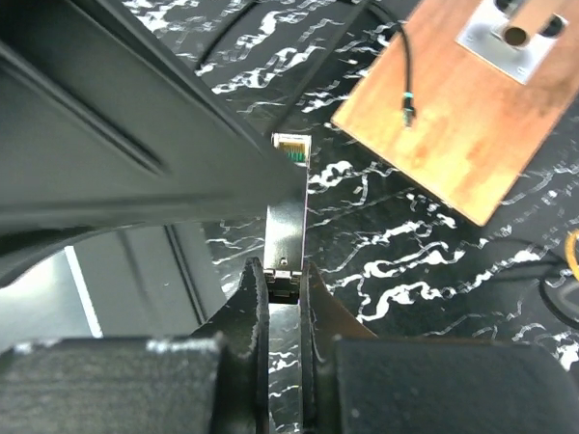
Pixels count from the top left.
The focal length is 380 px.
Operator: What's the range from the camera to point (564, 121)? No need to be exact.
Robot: 47 centimeters
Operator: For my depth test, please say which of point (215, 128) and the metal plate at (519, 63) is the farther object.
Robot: the metal plate at (519, 63)
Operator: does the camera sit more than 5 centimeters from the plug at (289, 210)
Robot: yes
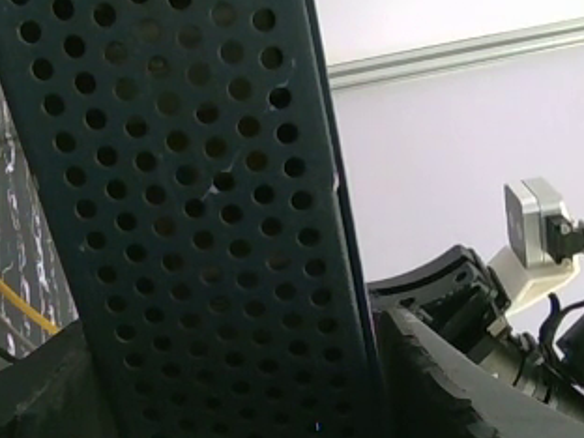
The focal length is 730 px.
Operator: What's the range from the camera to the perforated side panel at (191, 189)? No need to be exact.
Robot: 10 centimeters
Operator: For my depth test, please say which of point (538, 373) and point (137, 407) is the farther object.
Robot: point (538, 373)
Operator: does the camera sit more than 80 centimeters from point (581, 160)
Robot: yes
